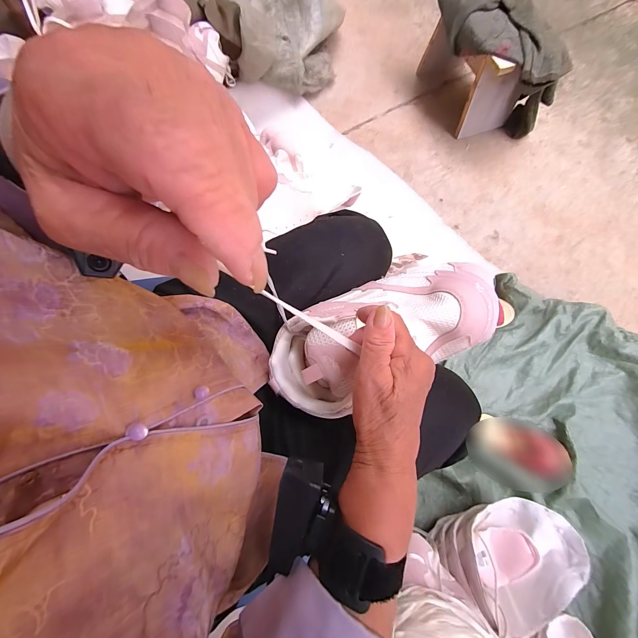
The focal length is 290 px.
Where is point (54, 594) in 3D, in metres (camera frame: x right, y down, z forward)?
(-0.125, 0.131, 0.141)

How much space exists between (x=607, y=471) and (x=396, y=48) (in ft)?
4.626

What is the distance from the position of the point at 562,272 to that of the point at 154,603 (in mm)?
1048

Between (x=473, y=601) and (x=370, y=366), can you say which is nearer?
(x=370, y=366)

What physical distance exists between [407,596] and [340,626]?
1.449 ft

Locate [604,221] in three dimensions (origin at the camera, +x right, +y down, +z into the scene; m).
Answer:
(0.841, -0.288, 0.837)

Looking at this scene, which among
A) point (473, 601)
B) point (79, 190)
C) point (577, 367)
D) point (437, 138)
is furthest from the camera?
point (437, 138)

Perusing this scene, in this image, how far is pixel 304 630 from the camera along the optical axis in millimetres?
170

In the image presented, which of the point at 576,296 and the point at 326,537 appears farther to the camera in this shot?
the point at 576,296

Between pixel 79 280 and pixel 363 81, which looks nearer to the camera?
pixel 79 280

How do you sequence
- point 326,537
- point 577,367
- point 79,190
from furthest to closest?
point 577,367, point 326,537, point 79,190

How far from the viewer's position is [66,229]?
9.3cm

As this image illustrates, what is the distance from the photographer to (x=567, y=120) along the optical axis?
922mm

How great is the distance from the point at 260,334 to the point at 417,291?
0.192 meters

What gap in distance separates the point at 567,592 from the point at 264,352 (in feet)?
2.120

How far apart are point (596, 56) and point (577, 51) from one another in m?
0.066

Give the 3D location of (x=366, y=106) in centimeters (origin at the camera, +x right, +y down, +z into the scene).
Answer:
(15.7, -69.7, 93.3)

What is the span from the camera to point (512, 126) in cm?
87.4

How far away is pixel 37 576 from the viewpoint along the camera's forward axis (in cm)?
13.6

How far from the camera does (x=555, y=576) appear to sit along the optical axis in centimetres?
50.8

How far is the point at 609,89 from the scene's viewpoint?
0.938 metres

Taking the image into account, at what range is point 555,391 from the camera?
2.370 feet

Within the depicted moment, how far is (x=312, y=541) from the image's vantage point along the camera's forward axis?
20.4 cm
